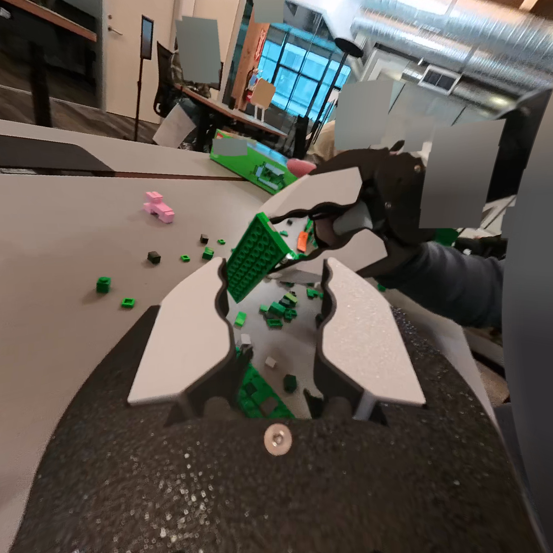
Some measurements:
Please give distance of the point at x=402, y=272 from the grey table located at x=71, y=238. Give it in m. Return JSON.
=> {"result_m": 0.341}
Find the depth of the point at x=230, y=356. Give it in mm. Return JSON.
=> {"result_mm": 72}
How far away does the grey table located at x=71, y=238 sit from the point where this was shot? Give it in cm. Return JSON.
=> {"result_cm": 21.9}
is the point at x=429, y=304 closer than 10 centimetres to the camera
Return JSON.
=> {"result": false}
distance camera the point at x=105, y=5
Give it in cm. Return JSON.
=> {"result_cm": 260.2}
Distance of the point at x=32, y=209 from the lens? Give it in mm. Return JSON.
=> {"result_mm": 227}
